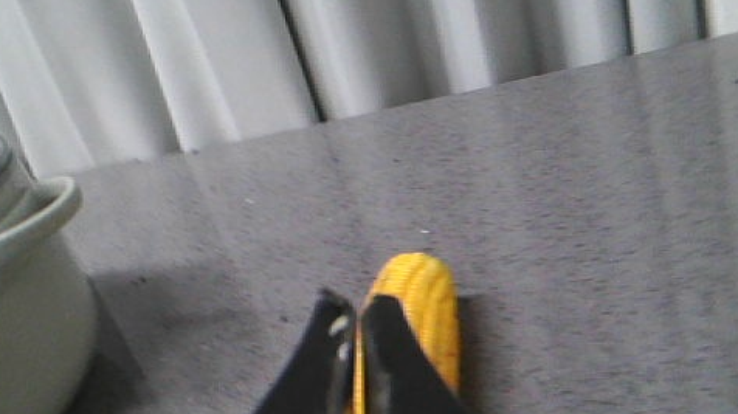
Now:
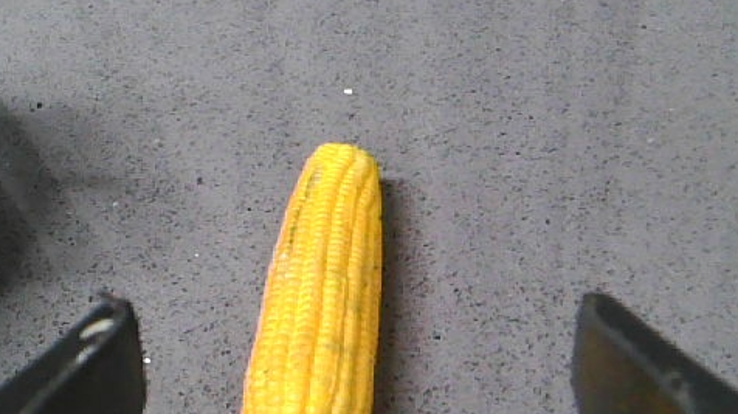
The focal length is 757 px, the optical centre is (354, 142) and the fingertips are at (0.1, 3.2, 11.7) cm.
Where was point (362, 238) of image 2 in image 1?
[434, 323]
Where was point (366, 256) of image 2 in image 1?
[439, 340]
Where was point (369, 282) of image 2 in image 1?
[444, 363]
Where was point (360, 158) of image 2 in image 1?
[432, 263]
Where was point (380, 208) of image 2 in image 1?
[454, 308]
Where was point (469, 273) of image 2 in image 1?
[553, 366]
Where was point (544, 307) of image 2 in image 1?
[636, 388]
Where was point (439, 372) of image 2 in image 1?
out of view
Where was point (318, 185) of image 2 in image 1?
[391, 283]
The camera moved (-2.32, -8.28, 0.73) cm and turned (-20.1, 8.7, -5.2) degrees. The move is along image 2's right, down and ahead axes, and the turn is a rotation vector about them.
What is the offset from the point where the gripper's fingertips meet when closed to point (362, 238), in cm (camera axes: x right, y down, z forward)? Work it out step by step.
Match in image 1: (434, 323)
Lens distortion: small
Corrected for the turn = (434, 323) rotated by (20.1, -8.7, 5.2) degrees = (313, 55)
Shift in y = 55 - 238 = -183 px
Pixels from centre = 55 - 142 = -87 px
Depth = (focal length · move down - pixels from centre · move ahead) / shift = (757 · (-8.28) - (-87) · 0.73) / (-183) = (-6267.96 - (-63.51)) / (-183) = -6204.45 / (-183) = 33.9 cm
Right of the camera = (x - centre x) · depth / focal length = (362 - 354) · 33.9 / 757 = 0.4 cm
Down from the camera = (y - centre y) · depth / focal length = (238 - 142) · 33.9 / 757 = 4.3 cm
From the fingertips = (right, down, depth) - fingertips = (0.4, 4.3, 33.9) - (0.1, 3.2, 11.7) = (0.3, 1.1, 22.2) cm
Between the fingers? no
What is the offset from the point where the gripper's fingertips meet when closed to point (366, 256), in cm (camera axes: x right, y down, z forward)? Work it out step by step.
Match in image 1: (439, 340)
Lens distortion: small
Corrected for the turn = (439, 340) rotated by (20.1, -8.7, 5.2) degrees = (316, 71)
Shift in y = 71 - 256 = -185 px
Pixels from centre = 71 - 142 = -71 px
Depth = (focal length · move down - pixels from centre · move ahead) / shift = (757 · (-8.28) - (-71) · 0.73) / (-185) = (-6267.96 - (-51.83)) / (-185) = -6216.13 / (-185) = 33.6 cm
Right of the camera = (x - centre x) · depth / focal length = (366 - 354) · 33.6 / 757 = 0.5 cm
Down from the camera = (y - centre y) · depth / focal length = (256 - 142) · 33.6 / 757 = 5.1 cm
From the fingertips = (right, down, depth) - fingertips = (0.5, 5.1, 33.6) - (0.1, 3.2, 11.7) = (0.4, 1.9, 21.9) cm
Between the fingers? no
